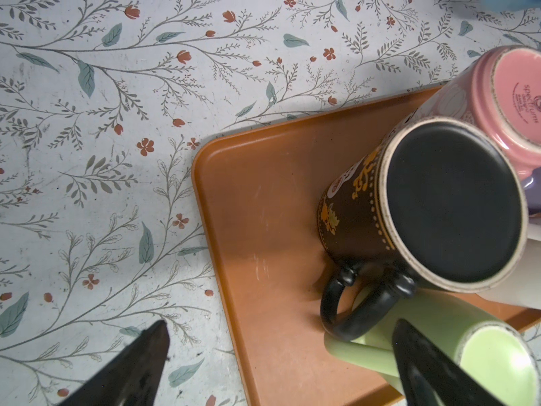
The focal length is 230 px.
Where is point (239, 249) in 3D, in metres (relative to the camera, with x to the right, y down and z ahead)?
(-0.029, 0.042, 0.221)

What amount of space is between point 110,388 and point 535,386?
214mm

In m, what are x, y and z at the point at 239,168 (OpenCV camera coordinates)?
(-0.031, -0.033, 0.236)

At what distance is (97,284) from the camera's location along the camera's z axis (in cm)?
20.7

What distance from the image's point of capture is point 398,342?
88 millimetres

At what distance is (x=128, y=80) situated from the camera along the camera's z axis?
0.246m

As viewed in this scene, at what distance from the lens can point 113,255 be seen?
0.213 metres

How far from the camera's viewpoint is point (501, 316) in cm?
24.0

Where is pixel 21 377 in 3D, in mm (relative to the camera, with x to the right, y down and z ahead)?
(-197, 129, 189)

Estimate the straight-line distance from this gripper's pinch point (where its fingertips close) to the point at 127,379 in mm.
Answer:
52

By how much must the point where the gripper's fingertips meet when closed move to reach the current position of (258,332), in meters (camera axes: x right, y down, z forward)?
(-0.014, 0.060, 0.115)

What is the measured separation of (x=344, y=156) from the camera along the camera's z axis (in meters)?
0.252

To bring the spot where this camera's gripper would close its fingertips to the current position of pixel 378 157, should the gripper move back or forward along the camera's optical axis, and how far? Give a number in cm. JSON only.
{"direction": "forward", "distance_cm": 4.2}

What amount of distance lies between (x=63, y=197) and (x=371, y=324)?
27.7 cm

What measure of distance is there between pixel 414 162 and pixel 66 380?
0.995 ft

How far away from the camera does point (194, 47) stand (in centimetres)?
26.1

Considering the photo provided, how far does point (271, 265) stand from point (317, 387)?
11.0cm

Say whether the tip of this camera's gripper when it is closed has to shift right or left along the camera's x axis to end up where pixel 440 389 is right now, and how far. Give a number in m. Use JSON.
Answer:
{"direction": "right", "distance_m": 0.047}

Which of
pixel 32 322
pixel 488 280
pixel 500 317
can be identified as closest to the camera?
pixel 488 280

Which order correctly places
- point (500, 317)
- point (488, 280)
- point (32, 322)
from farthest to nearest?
point (500, 317), point (32, 322), point (488, 280)

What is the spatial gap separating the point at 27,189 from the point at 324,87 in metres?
0.313

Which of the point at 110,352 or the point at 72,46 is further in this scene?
the point at 72,46

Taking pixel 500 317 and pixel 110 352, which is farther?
pixel 500 317

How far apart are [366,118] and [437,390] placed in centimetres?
25.3

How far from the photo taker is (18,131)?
224 millimetres

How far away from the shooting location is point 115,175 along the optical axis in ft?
0.742

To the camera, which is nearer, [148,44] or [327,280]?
[327,280]
